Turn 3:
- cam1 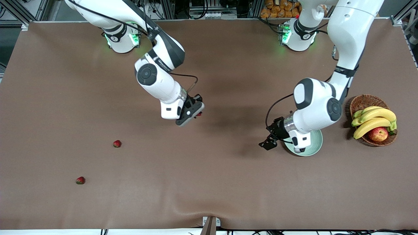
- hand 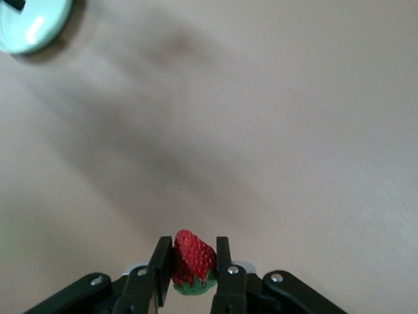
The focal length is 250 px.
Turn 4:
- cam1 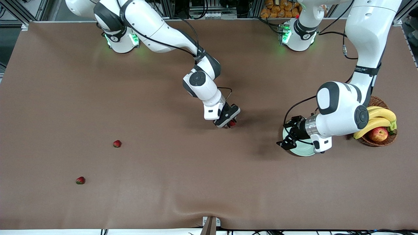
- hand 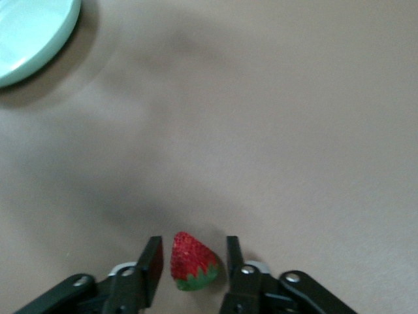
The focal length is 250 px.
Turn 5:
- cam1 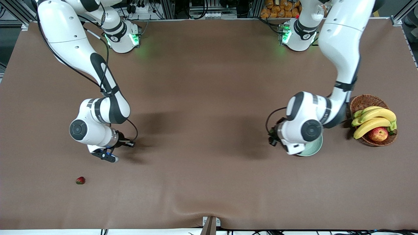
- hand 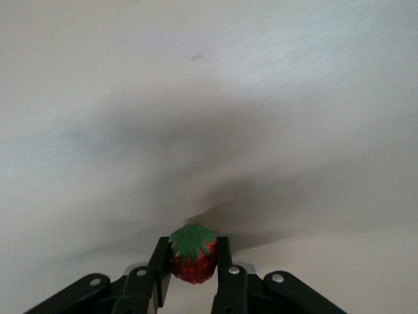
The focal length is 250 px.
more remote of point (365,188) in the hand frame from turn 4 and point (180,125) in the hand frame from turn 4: point (180,125) in the hand frame from turn 4
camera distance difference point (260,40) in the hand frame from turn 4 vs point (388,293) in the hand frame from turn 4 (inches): 3.3
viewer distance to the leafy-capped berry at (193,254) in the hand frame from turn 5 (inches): 5.5
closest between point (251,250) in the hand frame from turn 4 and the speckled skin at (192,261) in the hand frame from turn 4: speckled skin at (192,261) in the hand frame from turn 4
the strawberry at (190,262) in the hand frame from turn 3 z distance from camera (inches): 5.7
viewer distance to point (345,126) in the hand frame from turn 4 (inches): 7.5
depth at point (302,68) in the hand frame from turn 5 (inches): 5.5
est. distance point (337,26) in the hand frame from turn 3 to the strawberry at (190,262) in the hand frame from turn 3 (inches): 12.4
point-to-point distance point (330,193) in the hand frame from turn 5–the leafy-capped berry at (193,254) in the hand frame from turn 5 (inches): 3.6
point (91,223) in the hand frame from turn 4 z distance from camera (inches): 8.3
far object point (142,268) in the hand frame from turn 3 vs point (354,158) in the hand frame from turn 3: point (354,158) in the hand frame from turn 3
